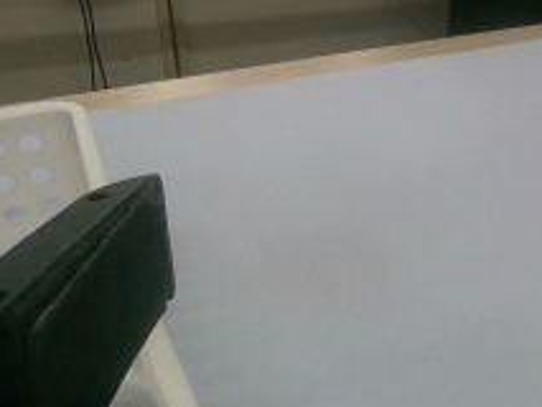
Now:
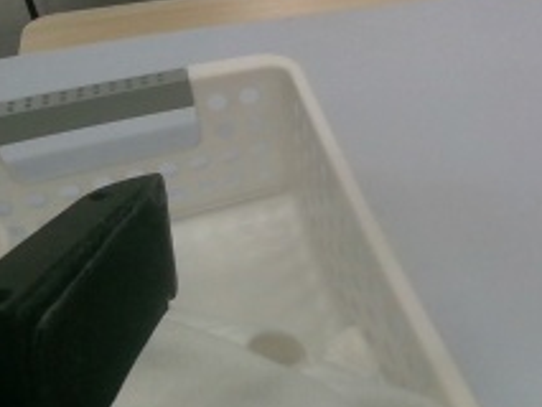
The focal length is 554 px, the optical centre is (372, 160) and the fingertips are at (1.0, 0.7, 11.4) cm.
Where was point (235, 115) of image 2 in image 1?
[15, 165]
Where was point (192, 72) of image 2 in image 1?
out of view
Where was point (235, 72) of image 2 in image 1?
[10, 118]
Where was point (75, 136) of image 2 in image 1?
out of view
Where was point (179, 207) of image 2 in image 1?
out of view
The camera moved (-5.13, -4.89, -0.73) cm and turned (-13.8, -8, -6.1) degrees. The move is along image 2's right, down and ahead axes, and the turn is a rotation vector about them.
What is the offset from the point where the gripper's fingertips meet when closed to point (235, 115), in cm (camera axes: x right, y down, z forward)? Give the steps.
Match in image 1: (15, 165)
Lens distortion: small
Without the rotation = (15, 165) rotated by (13.8, 8, 6.1) degrees = (115, 1)
Disparity in x = 115 - 235 = -120 px
Pixels from centre = 115 - 372 = -257 px
Depth = (focal length * move right - pixels from centre * move ahead) / disparity = (554 * (-5.13) - (-257) * (-0.73)) / (-120) = (-2842.02 - 187.61) / (-120) = -3029.63 / (-120) = 25.2 cm
Right of the camera = (x - centre x) * depth / focal length = (235 - 372) * 25.2 / 554 = -6.2 cm
Down from the camera = (y - centre y) * depth / focal length = (115 - 160) * 25.2 / 554 = -2.0 cm
Offset = (right, down, depth) - fingertips = (-6.2, -2.0, 25.2) - (1.0, 0.7, 11.4) = (-7.2, -2.7, 13.8) cm
Between the fingers? no
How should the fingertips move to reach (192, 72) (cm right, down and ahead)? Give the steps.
Match in image 1: out of view, so can't triangulate
Estimated depth: about 23.5 cm
Right of the camera = (x - centre x) * depth / focal length = (192 - 372) * 23.5 / 554 = -7.6 cm
Down from the camera = (y - centre y) * depth / focal length = (72 - 160) * 23.5 / 554 = -3.7 cm
Offset = (right, down, depth) - fingertips = (-7.6, -3.7, 23.5) - (1.0, 0.7, 11.4) = (-8.6, -4.4, 12.1) cm
Between the fingers? no
